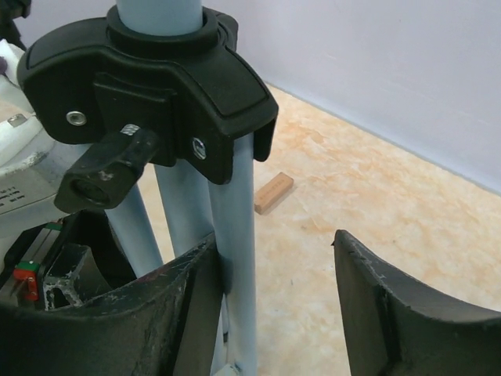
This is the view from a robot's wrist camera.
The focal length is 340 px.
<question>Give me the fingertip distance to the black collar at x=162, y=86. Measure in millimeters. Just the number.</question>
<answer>77</answer>
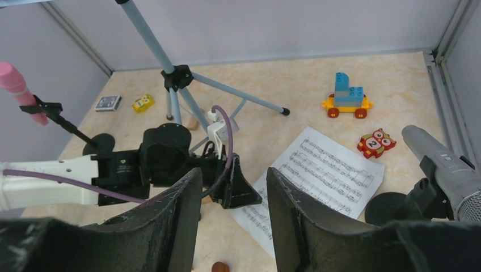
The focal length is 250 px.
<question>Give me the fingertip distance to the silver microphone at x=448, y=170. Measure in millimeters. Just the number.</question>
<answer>251</answer>
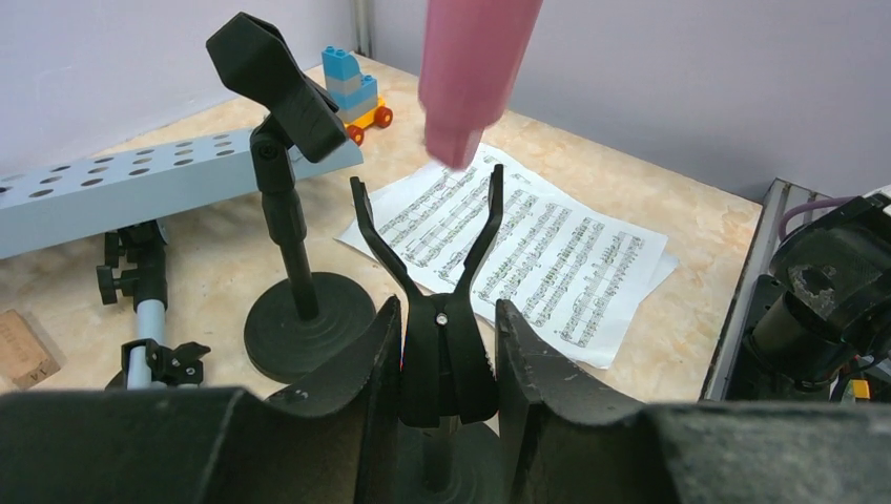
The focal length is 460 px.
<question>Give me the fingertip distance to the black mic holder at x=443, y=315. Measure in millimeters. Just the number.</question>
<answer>17</answer>
